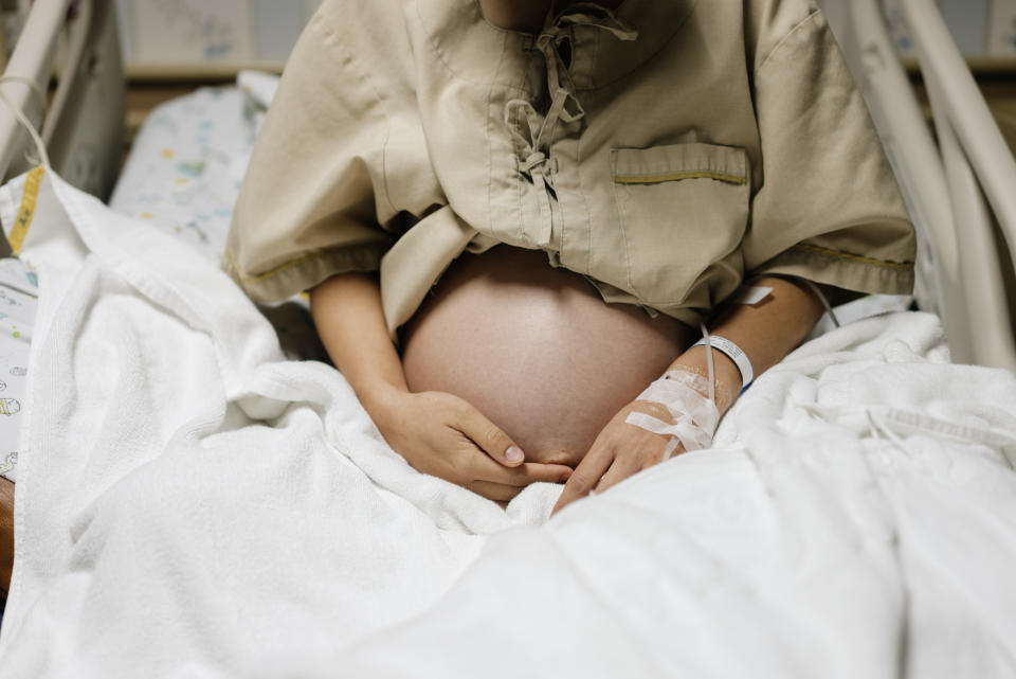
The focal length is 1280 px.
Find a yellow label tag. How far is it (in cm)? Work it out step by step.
Position in the image: (26, 208)
Endpoints: (14, 252), (39, 165)
Span in pixels = sqrt((39 - 14)^2 + (252 - 165)^2) = 91 px
True span ≈ 8.5 cm
Distance from the camera = focal length * true span / span in pixels = 1280 * 8.5 / 91 = 119.6 cm
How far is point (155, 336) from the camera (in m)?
1.131
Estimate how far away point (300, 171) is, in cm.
116.0
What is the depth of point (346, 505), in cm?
96.2
